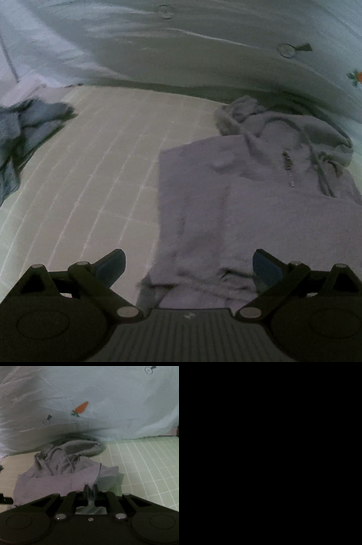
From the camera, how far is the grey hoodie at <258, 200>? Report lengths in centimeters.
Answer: Around 23.0cm.
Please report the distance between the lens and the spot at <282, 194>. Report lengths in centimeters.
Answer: Roughly 23.6cm.
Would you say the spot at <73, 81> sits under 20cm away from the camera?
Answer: No.
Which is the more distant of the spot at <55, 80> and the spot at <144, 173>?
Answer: My answer is the spot at <55, 80>.
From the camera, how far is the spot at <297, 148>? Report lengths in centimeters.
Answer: The depth is 28.6cm.
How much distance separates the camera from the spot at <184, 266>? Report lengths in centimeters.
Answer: Approximately 17.6cm.
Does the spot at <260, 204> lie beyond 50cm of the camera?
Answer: No.
